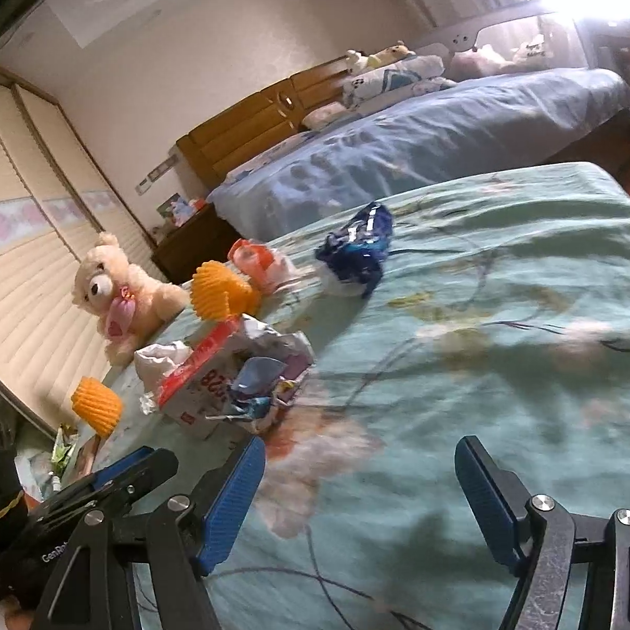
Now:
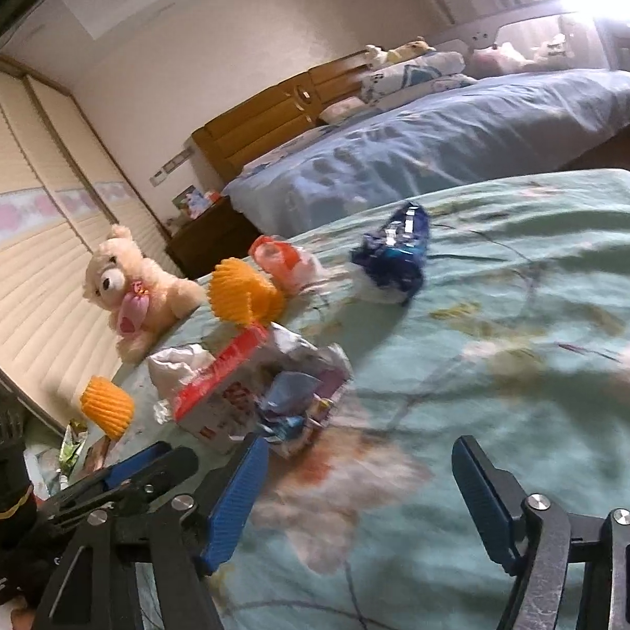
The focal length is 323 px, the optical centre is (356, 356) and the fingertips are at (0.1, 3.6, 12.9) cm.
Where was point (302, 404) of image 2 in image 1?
[269, 386]
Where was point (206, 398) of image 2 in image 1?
[185, 385]
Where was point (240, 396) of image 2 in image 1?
[217, 383]
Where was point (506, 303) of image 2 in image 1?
[457, 290]
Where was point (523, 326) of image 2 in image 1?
[472, 308]
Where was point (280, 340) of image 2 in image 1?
[249, 328]
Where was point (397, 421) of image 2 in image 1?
[354, 398]
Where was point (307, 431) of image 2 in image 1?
[274, 410]
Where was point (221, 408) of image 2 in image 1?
[199, 395]
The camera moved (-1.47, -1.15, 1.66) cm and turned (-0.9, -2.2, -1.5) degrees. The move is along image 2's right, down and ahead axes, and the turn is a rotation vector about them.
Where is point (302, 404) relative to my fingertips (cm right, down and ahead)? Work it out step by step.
Same point in image 1: (269, 386)
Lens distortion: small
With the camera's turn undone = (269, 386) rotated by (0.9, 2.2, 1.5) degrees = (282, 379)
Shift in y = 379 - 404 = -25 px
Pixels from centre = 379 - 356 = 23 px
Depth = (focal length * move down - pixels from centre * move ahead) / shift = (323 * (-1.15) - 23 * 1.66) / (-25) = (-371.45 - 38.18) / (-25) = -409.63 / (-25) = 16.4 cm
Right of the camera = (x - centre x) * depth / focal length = (302 - 356) * 16.4 / 323 = -2.7 cm
Down from the camera = (y - centre y) * depth / focal length = (404 - 356) * 16.4 / 323 = 2.4 cm
From the fingertips = (right, down, depth) - fingertips = (-2.7, 2.4, 16.4) - (0.1, 3.6, 12.9) = (-2.8, -1.2, 3.5) cm
Would the fingertips close on that exact spot? no
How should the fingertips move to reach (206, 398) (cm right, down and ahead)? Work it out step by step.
Same point in image 1: (185, 385)
Lens distortion: large, but it has little effect on this depth
With the camera's turn undone = (185, 385) rotated by (0.9, 2.2, 1.5) degrees = (200, 375)
Shift in y = 375 - 398 = -23 px
Pixels from centre = 375 - 356 = 19 px
Depth = (focal length * move down - pixels from centre * move ahead) / shift = (323 * (-1.15) - 19 * 1.66) / (-23) = (-371.45 - 31.54) / (-23) = -402.99 / (-23) = 17.5 cm
Right of the camera: about -8.9 cm
Down from the camera: about 2.5 cm
From the fingertips = (right, down, depth) - fingertips = (-8.9, 2.5, 17.5) - (0.1, 3.6, 12.9) = (-9.0, -1.1, 4.6) cm
Would the fingertips close on that exact spot? no
